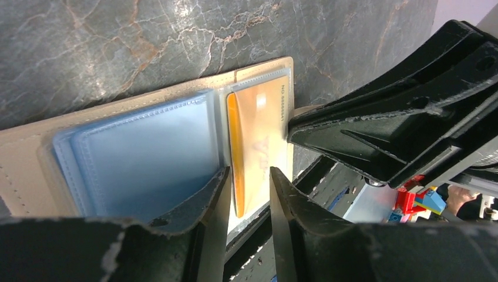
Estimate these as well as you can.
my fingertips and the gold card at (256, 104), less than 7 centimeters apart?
yes
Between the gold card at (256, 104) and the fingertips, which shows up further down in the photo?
the fingertips
